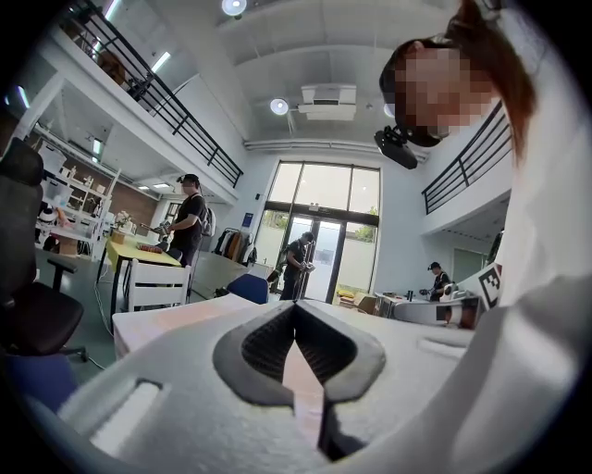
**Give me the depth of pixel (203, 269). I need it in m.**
Around 2.903 m

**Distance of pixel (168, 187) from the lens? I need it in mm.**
Around 3670 mm

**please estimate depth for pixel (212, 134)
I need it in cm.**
Around 323.2 cm

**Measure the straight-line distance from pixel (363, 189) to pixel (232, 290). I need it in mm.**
Around 4337 mm

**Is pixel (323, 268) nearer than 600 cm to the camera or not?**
Yep

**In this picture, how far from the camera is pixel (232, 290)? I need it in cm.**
Around 122.2 cm

